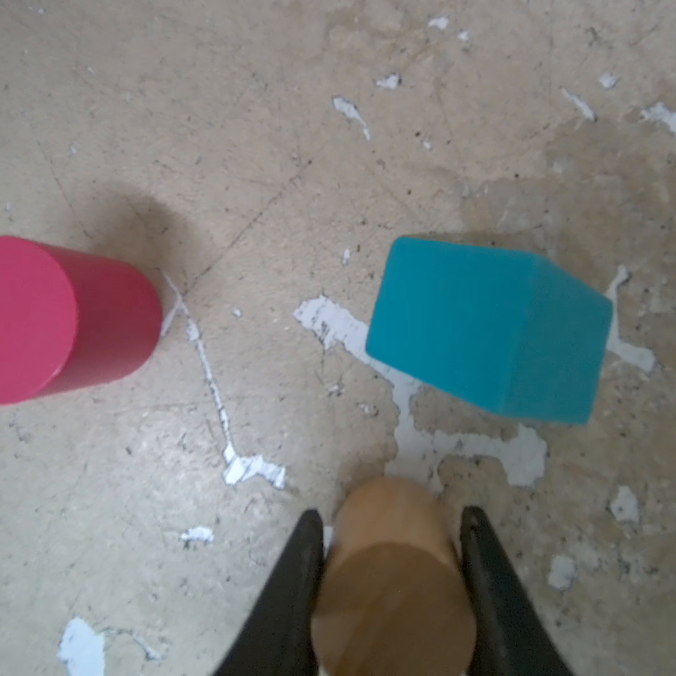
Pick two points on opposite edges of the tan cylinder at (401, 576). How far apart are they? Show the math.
Real size ≈ 2.4 cm
Edge pixels: (323, 576), (461, 576)
Apparent size = 461 − 323 = 138 px
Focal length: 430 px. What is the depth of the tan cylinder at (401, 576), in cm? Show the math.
Distance = focal length × real size ÷ apparent size = 430 × 2.4 ÷ 138 = 7.5 cm
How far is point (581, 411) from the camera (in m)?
0.10
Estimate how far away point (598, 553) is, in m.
0.11
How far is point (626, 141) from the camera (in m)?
0.11
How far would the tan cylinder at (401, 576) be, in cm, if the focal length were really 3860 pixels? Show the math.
Distance = focal length × real size ÷ apparent size = 3860 × 2.4 ÷ 138 = 67.1 cm
